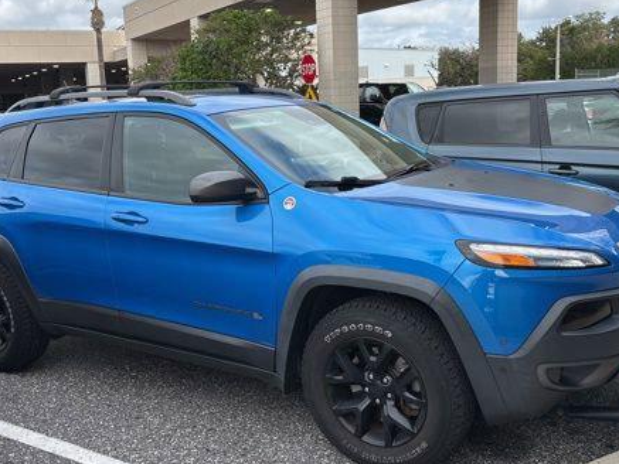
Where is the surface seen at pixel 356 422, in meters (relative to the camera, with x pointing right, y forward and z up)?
(0.21, 3.17, -0.85)

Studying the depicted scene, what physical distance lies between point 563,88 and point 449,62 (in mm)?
50692

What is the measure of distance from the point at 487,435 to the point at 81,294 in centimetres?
229

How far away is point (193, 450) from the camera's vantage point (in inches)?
135

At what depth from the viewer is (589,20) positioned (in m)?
67.4

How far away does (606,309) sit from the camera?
2.90m

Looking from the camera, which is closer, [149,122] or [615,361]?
[615,361]

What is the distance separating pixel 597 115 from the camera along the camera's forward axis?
228 inches

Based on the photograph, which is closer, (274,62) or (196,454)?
(196,454)

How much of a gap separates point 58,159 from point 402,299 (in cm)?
231

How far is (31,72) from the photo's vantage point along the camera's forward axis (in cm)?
5869

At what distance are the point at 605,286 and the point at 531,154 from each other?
3361 millimetres

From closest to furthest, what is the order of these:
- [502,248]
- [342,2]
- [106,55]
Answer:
[502,248] < [342,2] < [106,55]

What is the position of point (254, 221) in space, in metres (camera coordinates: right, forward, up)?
(-0.26, 3.27, 0.05)

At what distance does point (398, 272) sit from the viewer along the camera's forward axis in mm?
2896

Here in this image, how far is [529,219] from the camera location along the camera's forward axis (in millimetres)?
2896

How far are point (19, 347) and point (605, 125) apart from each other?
4.70 meters

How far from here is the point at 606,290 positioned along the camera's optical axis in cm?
283

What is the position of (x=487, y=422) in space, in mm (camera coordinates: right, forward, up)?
(726, 2913, -775)

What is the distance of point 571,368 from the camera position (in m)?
2.81

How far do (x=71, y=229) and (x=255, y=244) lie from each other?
125cm

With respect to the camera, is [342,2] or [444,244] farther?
[342,2]

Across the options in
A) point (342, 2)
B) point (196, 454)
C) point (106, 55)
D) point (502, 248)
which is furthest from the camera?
point (106, 55)
